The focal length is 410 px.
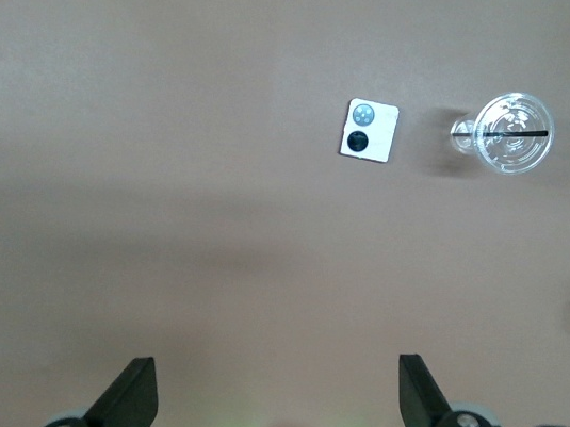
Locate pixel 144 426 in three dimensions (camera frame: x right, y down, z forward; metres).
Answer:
(-0.047, 0.071, 0.138)

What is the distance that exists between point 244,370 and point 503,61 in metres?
0.65

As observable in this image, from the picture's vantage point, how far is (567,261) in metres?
0.64

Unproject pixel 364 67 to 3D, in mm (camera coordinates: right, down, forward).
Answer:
(120, -219, 612)

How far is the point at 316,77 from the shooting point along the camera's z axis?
62.0cm

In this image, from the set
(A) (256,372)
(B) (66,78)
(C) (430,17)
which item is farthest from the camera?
(A) (256,372)

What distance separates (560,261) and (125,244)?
2.330 ft

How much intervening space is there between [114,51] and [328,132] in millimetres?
348

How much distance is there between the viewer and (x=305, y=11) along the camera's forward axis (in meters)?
0.60

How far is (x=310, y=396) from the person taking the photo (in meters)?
0.71

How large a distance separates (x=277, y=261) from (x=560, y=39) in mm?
545

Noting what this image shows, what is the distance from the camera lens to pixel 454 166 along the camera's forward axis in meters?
0.63

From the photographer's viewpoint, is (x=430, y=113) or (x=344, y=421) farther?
(x=344, y=421)

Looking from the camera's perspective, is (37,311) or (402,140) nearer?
(402,140)

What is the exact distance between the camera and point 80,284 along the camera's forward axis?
2.320 ft

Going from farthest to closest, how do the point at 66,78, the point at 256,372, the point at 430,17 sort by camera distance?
the point at 256,372, the point at 66,78, the point at 430,17

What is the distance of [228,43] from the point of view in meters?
0.62

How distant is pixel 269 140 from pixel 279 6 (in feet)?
0.64

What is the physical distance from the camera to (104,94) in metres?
0.65

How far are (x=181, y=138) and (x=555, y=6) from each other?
23.24 inches

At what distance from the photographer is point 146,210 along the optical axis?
0.68 meters

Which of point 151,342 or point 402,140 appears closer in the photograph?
point 402,140

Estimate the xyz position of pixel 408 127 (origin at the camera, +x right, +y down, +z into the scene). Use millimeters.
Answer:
(190, -132, 623)
